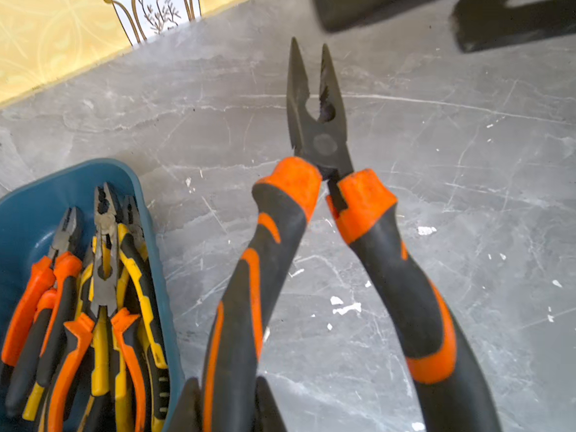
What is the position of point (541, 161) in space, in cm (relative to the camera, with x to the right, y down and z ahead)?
(22.4, -4.7, 35.5)

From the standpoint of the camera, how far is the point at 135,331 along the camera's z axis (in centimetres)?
23.7

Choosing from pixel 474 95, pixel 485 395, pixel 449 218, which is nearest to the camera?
pixel 485 395

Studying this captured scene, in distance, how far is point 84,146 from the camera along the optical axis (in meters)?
0.372

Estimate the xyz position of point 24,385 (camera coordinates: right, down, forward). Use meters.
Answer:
(-0.195, 0.118, 0.210)

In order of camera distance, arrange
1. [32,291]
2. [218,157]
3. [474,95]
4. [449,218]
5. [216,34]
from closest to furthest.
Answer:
[32,291], [449,218], [218,157], [474,95], [216,34]

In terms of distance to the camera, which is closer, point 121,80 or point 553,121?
point 553,121

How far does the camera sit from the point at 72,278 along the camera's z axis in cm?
25.9

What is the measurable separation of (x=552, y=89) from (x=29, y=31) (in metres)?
0.630

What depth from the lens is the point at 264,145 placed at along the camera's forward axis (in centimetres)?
36.8

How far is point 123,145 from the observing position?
0.372 metres

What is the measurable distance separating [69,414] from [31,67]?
1.510 feet

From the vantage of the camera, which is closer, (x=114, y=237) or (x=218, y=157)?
(x=114, y=237)

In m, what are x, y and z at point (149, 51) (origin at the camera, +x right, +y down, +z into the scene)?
(-0.203, -0.228, 0.446)

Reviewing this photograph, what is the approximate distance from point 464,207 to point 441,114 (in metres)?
0.104

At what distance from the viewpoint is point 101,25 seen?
1.430 ft

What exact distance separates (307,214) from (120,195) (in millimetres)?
281

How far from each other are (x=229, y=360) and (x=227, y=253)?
0.245 metres

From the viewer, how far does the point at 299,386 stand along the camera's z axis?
26.6 cm

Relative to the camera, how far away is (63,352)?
22.9cm

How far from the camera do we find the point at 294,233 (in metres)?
0.089

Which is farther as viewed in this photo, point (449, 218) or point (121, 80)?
point (121, 80)

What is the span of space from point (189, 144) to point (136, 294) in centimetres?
18.2
